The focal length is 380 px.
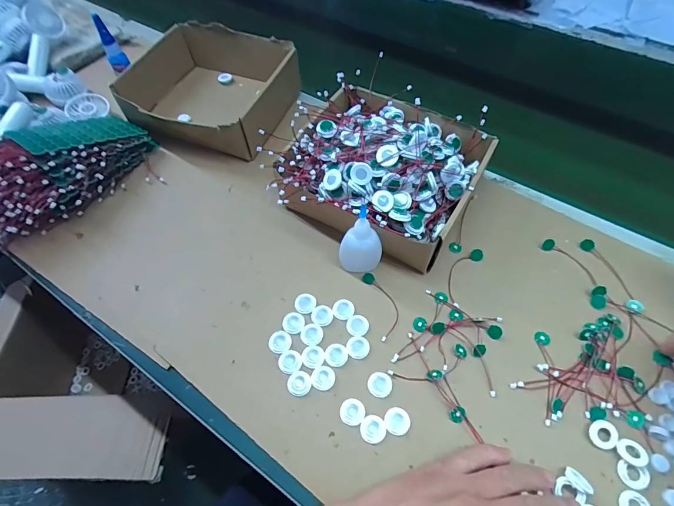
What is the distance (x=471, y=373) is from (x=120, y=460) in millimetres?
851

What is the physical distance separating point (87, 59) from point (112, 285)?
1.635 feet

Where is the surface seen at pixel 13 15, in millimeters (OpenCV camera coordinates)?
(-546, -402, 640)

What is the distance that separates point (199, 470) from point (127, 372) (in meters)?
0.351

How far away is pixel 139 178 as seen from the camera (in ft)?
1.675

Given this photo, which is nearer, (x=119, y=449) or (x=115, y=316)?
(x=115, y=316)

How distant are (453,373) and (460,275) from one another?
11.4 cm

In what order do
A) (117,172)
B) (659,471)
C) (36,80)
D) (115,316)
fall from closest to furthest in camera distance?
1. (659,471)
2. (115,316)
3. (117,172)
4. (36,80)

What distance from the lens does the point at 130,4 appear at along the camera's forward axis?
811 millimetres

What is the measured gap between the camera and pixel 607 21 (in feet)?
2.313

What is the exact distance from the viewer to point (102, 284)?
432 millimetres

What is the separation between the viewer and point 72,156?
1.487 feet

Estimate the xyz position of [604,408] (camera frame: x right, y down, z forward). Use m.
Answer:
(0.244, 0.141, 0.344)

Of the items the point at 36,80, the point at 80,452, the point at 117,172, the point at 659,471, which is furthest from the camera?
the point at 80,452

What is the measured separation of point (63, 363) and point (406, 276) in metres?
1.233

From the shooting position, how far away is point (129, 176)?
512mm

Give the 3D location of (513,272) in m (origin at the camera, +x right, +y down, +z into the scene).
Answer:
(0.199, 0.022, 0.427)

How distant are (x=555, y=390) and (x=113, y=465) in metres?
0.918

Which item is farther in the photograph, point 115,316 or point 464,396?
point 115,316

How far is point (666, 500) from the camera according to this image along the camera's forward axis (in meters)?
0.309

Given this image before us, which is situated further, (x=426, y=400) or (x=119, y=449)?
(x=119, y=449)

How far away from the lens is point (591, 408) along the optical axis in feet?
1.137

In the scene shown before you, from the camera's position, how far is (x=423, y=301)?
41.0cm
